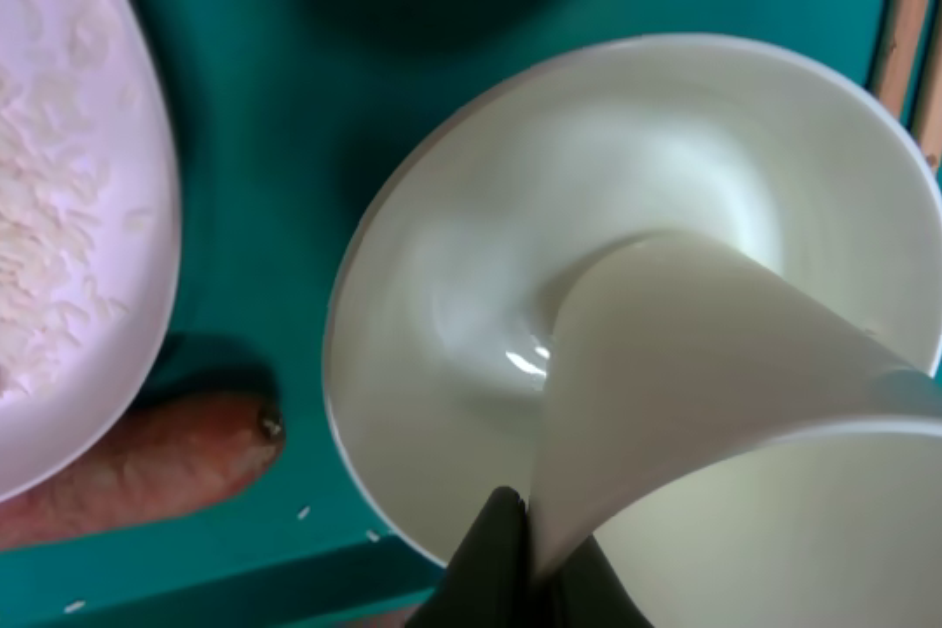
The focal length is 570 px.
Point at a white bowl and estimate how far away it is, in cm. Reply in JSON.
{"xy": [478, 227], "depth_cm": 12.4}
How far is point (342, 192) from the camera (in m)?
0.132
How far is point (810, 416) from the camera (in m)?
0.065
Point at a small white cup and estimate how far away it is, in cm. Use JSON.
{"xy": [759, 435], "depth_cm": 6.3}
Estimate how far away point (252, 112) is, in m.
0.122
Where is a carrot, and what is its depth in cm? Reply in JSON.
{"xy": [129, 463], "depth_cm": 13.2}
